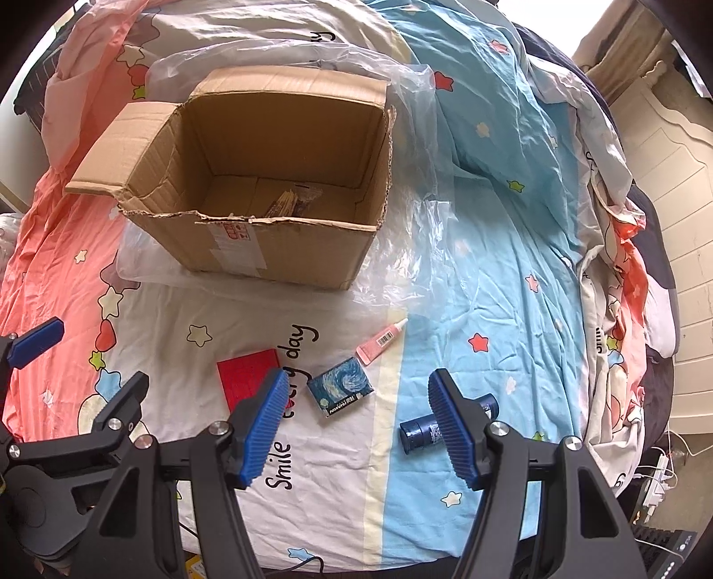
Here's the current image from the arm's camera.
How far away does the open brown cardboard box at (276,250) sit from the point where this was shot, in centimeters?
22.6 cm from the camera.

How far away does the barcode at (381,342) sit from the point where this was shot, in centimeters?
32.3 cm from the camera.

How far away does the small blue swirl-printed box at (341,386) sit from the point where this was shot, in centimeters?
29.0 cm from the camera.

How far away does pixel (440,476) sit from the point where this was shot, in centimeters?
29.9 cm from the camera.

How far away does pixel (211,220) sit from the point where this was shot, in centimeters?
17.4 cm from the camera.

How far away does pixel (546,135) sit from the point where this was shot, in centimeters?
29.0 cm from the camera.

